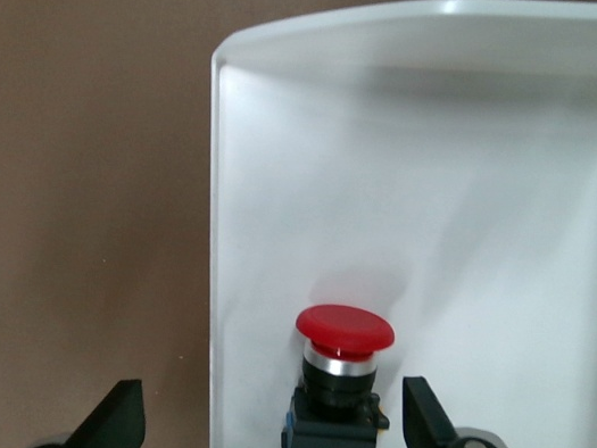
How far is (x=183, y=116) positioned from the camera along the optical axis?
33.0cm

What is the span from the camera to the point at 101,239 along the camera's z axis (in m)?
0.337

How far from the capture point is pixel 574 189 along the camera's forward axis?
193 mm

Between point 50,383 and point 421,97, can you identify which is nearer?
point 421,97

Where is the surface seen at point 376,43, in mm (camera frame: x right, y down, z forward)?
(30, -69, 167)

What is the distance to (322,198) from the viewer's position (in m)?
0.188

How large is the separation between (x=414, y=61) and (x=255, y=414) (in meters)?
0.167

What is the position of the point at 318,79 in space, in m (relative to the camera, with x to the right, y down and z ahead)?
(0.009, -0.060, 0.183)

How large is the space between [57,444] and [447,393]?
0.520 feet

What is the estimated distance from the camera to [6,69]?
0.320 m

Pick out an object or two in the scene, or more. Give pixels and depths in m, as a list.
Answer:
- pulled-out drawer (527, 168): 0.191 m
- button (342, 407): 0.171 m

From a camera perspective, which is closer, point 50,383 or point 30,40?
point 30,40

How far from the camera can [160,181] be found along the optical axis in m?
0.335

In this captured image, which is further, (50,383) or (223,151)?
(50,383)

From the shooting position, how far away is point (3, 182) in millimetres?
329

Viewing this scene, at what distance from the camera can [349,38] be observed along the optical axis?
0.540 ft

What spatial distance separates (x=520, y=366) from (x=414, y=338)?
0.052 m

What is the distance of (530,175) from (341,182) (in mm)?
83
